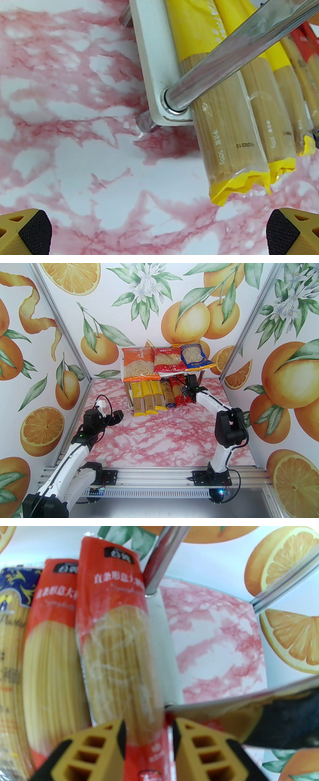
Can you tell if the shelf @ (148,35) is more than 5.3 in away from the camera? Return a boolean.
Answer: true
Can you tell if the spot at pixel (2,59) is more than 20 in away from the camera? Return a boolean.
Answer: false
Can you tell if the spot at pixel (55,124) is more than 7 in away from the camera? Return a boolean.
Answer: true
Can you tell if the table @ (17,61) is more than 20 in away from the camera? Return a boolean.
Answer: false
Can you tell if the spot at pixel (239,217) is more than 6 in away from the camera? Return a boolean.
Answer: true
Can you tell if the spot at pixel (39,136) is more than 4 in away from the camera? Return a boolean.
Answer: true
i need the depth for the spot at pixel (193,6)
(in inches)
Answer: 11.0
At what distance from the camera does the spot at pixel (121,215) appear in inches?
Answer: 9.7
